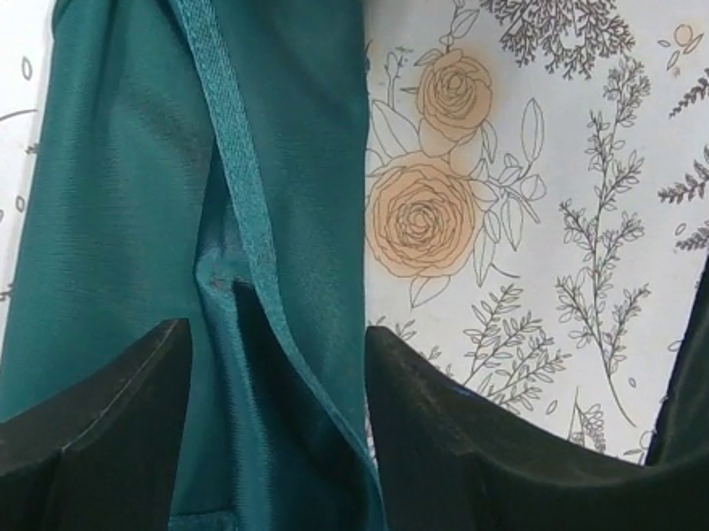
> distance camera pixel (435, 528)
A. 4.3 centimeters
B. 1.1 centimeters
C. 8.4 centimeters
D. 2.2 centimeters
C
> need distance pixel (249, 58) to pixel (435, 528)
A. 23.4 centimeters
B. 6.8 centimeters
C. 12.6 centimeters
C
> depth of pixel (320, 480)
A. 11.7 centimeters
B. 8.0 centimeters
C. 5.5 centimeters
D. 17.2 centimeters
D
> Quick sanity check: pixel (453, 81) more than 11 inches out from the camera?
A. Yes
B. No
B
